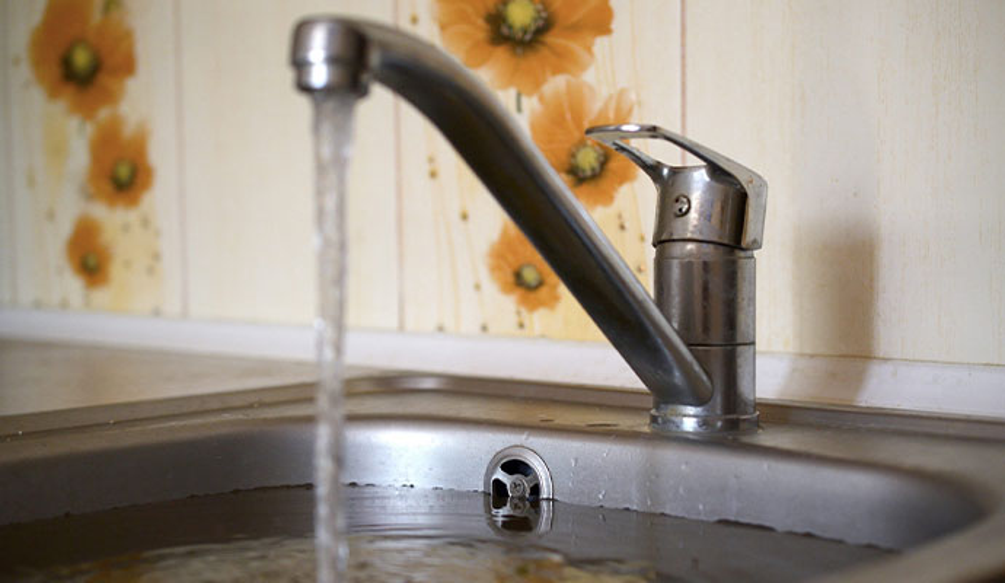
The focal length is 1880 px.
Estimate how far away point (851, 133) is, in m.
0.944
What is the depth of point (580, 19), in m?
1.064
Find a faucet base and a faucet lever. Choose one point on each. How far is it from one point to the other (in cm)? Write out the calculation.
Faucet base: at (702, 423), depth ≈ 87.2 cm
Faucet lever: at (707, 156), depth ≈ 84.9 cm
Difference in the image plane ≈ 12.2 cm
Depth difference = 87.2 - 84.9 = 2.3 cm
Straight-line distance = √(difference in the image plane² + depth difference²) = √(12.2² + 2.3²) = 12.4 cm
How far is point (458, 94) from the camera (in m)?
0.727
